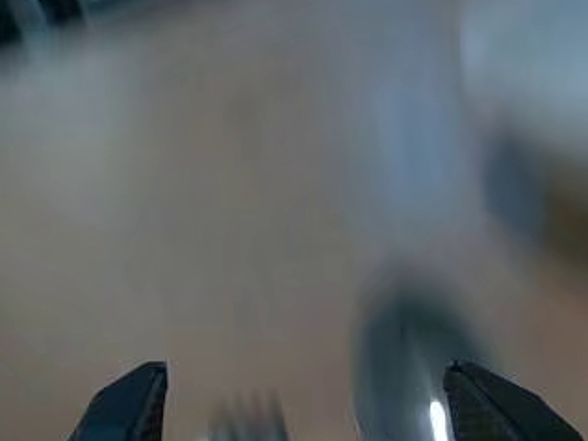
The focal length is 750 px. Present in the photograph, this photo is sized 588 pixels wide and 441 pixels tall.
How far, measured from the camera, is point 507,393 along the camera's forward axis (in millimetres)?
92

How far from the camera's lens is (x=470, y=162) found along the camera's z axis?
25.2cm

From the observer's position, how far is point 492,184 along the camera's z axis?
0.24 meters

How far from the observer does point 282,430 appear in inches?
6.75

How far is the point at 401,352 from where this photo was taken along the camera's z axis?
0.18 metres

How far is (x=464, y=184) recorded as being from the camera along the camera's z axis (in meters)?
0.24
